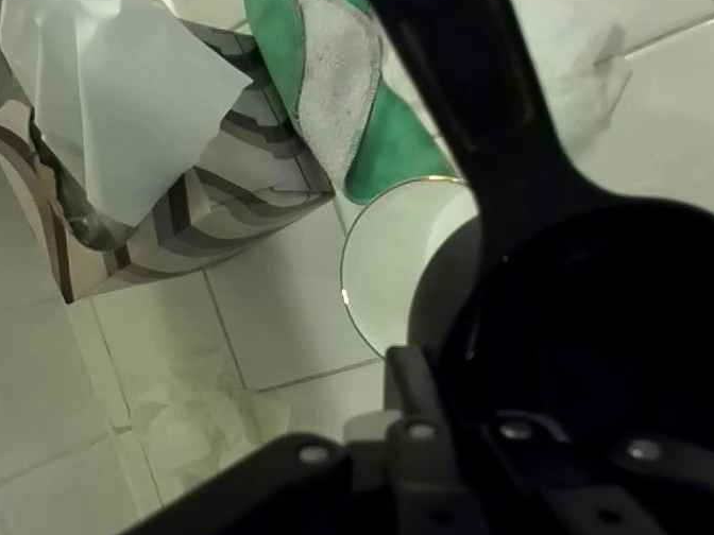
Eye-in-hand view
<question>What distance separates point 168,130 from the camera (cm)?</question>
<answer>34.4</answer>
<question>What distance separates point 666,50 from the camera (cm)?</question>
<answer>39.5</answer>
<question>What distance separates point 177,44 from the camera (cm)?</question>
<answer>31.5</answer>
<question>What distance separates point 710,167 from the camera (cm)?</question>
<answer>39.4</answer>
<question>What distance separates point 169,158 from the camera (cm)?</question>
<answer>35.8</answer>
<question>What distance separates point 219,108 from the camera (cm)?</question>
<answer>35.5</answer>
